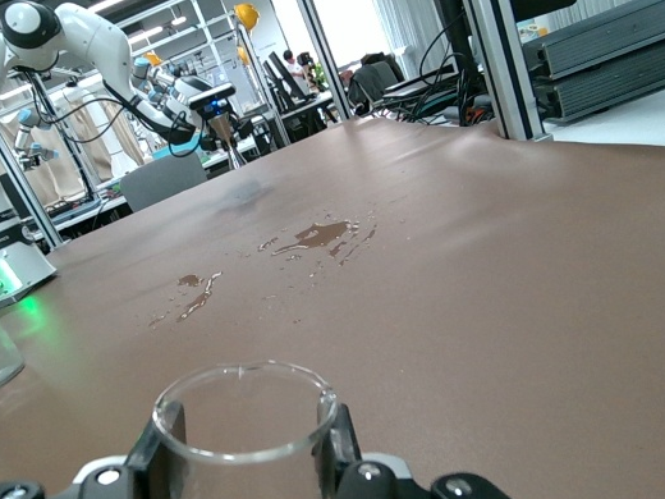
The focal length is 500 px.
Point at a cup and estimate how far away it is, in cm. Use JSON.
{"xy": [250, 477], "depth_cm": 12.2}
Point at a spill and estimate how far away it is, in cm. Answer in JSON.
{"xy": [198, 302], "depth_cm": 61.2}
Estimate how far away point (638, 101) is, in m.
0.692
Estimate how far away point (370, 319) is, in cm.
40.4
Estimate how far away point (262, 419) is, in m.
0.161
